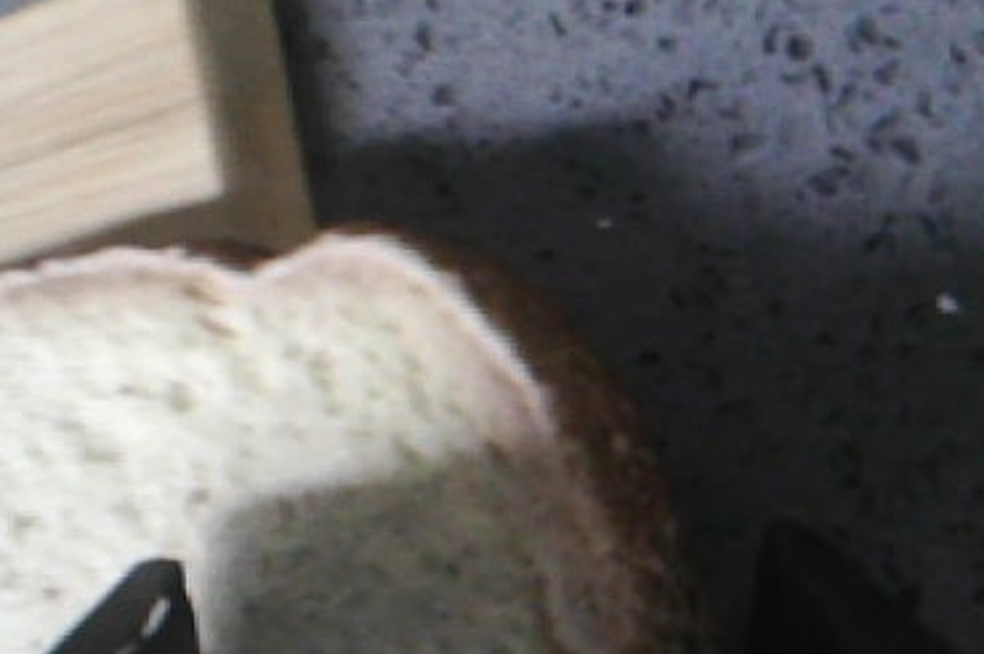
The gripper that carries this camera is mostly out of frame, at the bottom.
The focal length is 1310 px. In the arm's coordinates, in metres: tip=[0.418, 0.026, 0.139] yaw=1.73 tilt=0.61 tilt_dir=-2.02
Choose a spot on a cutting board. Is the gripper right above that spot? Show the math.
Cutting board: at (115, 112)
Spot straight below the gripper: (493, 647)
Gap right in the picture ≈ -0.057 m
Gap up in the picture ≈ 0.053 m
Picture right, in the arm's axes = (cos(yaw), sin(yaw)) = (cos(1.73), sin(1.73)) = (-0.159, 0.987)
Picture up, in the arm's axes = (-sin(yaw), cos(yaw)) = (-0.987, -0.159)
Move = gap right × picture right + gap up × picture up = -0.057 × (-0.159, 0.987) + 0.053 × (-0.987, -0.159) = (-0.043, -0.065) m
New position = tip + move = (0.418, 0.026) + (-0.043, -0.065) = (0.375, -0.039) m
Distance to move = √((-0.043)² + (-0.065)²) = 0.078 m
Lined up (within 0.02 m)? 0.078 ≥ 0.02, so no
